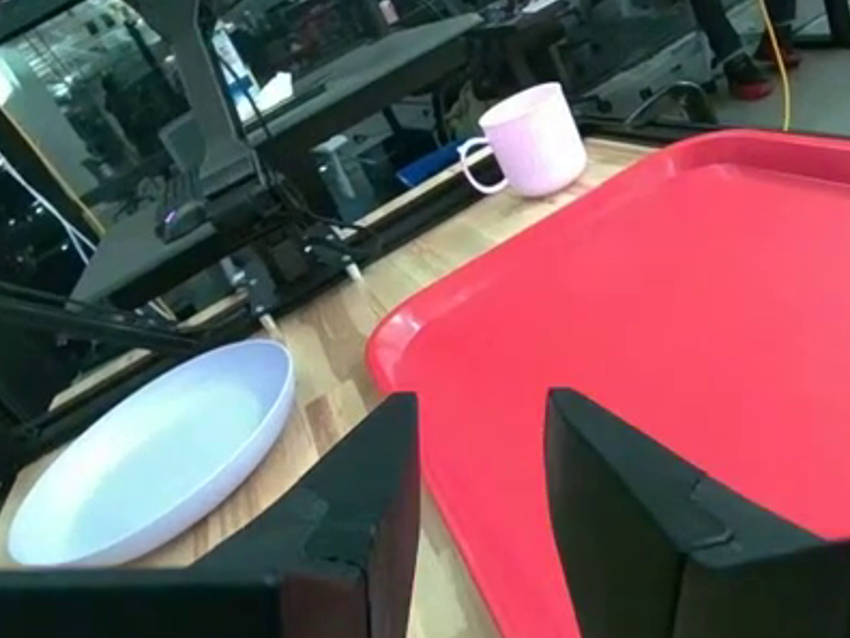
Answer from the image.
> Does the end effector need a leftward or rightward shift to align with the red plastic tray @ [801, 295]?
Right
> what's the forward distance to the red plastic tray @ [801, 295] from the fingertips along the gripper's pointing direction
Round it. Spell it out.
Twenty-seven centimetres
